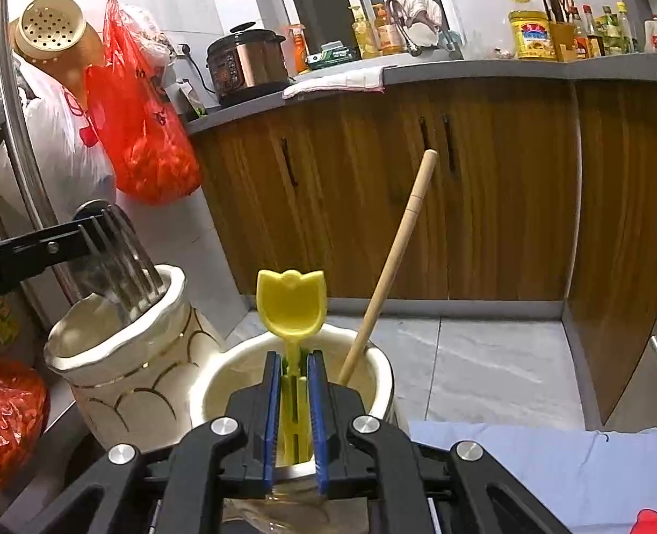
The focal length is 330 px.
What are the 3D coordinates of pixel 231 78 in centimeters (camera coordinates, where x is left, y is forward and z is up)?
(29.9, 92.3, 62.2)

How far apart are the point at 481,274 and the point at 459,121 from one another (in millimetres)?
450

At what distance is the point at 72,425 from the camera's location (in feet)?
1.070

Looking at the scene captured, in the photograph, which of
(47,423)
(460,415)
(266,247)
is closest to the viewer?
(47,423)

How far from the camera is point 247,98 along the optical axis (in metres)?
0.968

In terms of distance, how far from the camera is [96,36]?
0.606m

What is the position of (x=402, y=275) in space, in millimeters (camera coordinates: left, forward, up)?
(-233, 1023, -26)

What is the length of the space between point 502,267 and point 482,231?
0.135 meters

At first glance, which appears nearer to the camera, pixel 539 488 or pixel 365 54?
pixel 539 488

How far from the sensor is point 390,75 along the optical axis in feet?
2.336

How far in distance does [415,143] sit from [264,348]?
79.8 centimetres

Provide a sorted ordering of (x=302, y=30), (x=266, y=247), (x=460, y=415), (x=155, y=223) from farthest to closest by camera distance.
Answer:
(x=302, y=30)
(x=266, y=247)
(x=155, y=223)
(x=460, y=415)

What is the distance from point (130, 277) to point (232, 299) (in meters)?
1.166

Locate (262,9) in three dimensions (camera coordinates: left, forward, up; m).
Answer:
(0.245, 1.110, 1.141)

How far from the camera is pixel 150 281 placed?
140mm

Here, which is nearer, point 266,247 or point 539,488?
point 539,488

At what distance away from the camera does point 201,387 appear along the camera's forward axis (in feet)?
0.404

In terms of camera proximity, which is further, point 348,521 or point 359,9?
point 359,9

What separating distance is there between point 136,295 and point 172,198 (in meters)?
0.814

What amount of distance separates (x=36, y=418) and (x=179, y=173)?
0.703 m

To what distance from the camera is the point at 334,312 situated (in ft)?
3.911

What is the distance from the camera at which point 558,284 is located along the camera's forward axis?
0.844 m

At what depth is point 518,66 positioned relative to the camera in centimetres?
59.2
